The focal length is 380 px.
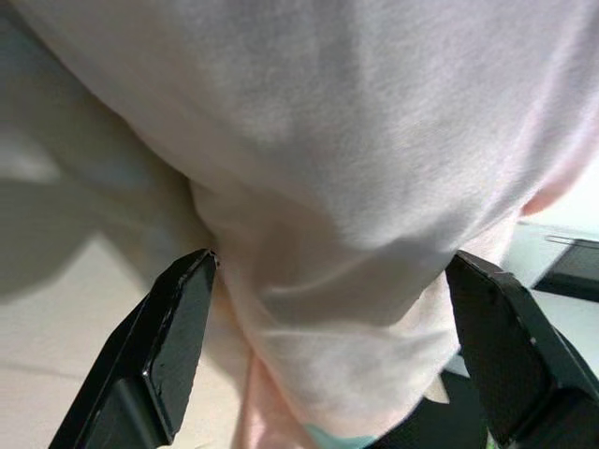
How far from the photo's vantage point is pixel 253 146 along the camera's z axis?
0.067m

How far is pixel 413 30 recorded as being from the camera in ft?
0.182

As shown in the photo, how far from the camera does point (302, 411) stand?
0.511 feet

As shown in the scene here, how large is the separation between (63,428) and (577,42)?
0.110m

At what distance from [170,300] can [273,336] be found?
0.156 feet

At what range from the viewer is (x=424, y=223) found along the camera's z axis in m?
0.083

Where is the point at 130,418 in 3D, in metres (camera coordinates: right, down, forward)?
(-0.033, 0.036, 0.071)

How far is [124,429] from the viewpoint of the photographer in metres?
0.071

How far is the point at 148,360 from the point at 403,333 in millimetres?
78

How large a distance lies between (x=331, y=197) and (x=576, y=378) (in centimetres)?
5.4

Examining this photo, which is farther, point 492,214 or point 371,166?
point 492,214

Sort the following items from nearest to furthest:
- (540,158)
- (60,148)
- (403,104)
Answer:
(403,104), (540,158), (60,148)

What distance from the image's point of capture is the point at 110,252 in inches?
5.24

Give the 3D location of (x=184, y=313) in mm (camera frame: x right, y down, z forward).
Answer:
(-27, 20, 86)

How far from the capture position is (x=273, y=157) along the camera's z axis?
6.7 centimetres

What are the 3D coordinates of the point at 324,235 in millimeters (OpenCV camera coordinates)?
(5, 2, 83)

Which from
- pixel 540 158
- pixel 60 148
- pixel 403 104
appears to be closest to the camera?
pixel 403 104

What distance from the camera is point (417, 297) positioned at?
0.106 metres

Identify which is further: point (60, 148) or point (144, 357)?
point (60, 148)

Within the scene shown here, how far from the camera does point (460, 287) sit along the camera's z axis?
9.1 cm

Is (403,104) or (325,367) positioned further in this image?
(325,367)

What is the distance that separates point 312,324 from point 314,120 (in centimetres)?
6.7

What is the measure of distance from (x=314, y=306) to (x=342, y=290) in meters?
0.011
